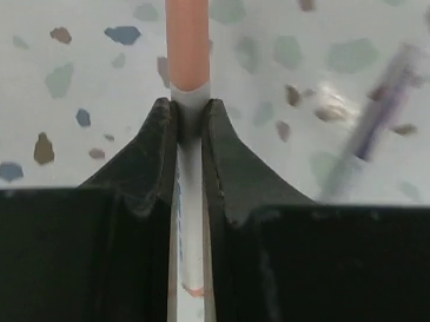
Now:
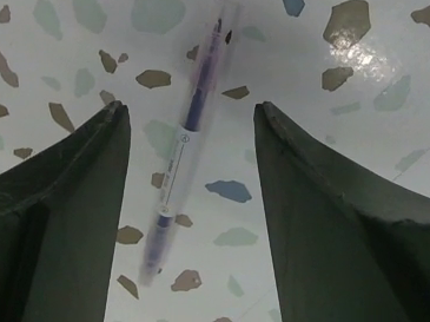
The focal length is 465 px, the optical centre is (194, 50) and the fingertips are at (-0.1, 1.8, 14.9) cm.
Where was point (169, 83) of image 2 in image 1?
[344, 117]
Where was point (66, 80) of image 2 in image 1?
[248, 110]
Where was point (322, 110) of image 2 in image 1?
out of view
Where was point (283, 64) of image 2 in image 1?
out of view
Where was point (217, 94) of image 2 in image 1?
[387, 129]
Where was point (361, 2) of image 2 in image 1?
out of view
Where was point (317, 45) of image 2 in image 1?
out of view
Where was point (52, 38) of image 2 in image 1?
[245, 71]
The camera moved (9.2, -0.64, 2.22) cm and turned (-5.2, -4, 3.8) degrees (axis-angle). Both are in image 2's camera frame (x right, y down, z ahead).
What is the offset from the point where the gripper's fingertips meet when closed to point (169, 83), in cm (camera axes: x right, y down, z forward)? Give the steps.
In image 1: (344, 117)
Lens distortion: small
Without the rotation = (344, 117) rotated by (5.2, 4, -3.8) degrees = (382, 64)
Parallax in x = 382 - 169 = 213 px
Pixels from centre = 382 - 194 = 188 px
Depth = (focal length * move right - pixels from centre * move ahead) / parallax = (465 * 9.2 - 188 * 2.22) / 213 = (4278 - 417.36) / 213 = 3860.64 / 213 = 18.1 cm
Right of the camera = (x - centre x) * depth / focal length = (169 - 194) * 18.1 / 465 = -1.0 cm
Down from the camera = (y - centre y) * depth / focal length = (83 - 50) * 18.1 / 465 = 1.3 cm
From the fingertips = (right, down, depth) - fingertips = (-1.0, 1.3, 18.1) - (-0.1, 1.8, 14.9) = (-0.9, -0.5, 3.2) cm
If I closed now, would that point be between the fingertips? no
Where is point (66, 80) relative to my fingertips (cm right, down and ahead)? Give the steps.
In image 1: (248, 110)
Lens distortion: small
Without the rotation = (248, 110) rotated by (5.2, 4, -3.8) degrees = (283, 63)
Parallax in x = 283 - 66 = 217 px
Pixels from centre = 283 - 194 = 89 px
Depth = (focal length * move right - pixels from centre * move ahead) / parallax = (465 * 9.2 - 89 * 2.22) / 217 = (4278 - 197.58) / 217 = 4080.42 / 217 = 18.8 cm
Right of the camera = (x - centre x) * depth / focal length = (66 - 194) * 18.8 / 465 = -5.2 cm
Down from the camera = (y - centre y) * depth / focal length = (80 - 50) * 18.8 / 465 = 1.2 cm
From the fingertips = (right, down, depth) - fingertips = (-5.2, 1.2, 18.8) - (-0.1, 1.8, 14.9) = (-5.1, -0.6, 3.9) cm
If I closed now, would that point be between the fingertips? no
